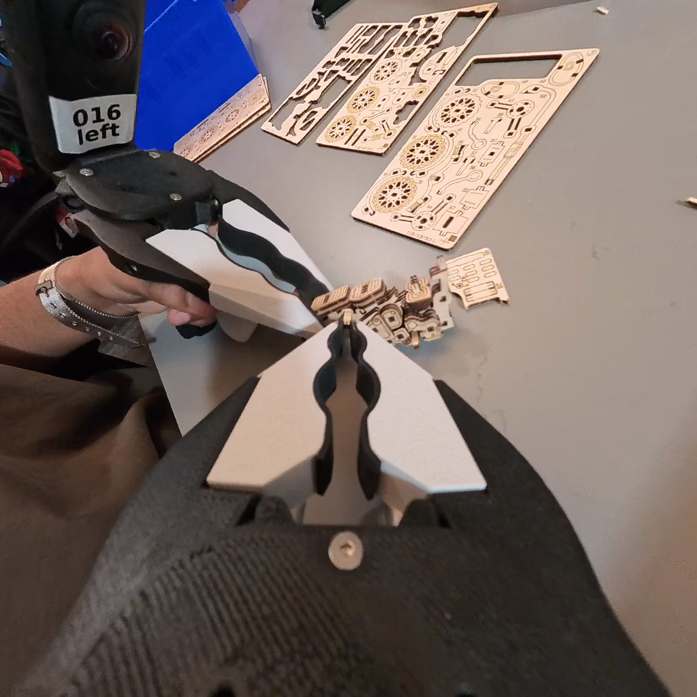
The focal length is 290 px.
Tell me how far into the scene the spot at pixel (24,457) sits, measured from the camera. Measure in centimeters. Around 20.6 centimeters.
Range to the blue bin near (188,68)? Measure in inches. It's 14.8 inches away.
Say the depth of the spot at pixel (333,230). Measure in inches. Estimated at 9.3 inches.
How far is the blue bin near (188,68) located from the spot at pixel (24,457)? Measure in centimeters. Around 47.1 centimeters, point to point.
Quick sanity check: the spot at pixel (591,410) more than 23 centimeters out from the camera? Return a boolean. False
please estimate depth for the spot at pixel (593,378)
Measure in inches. Around 5.1 inches.
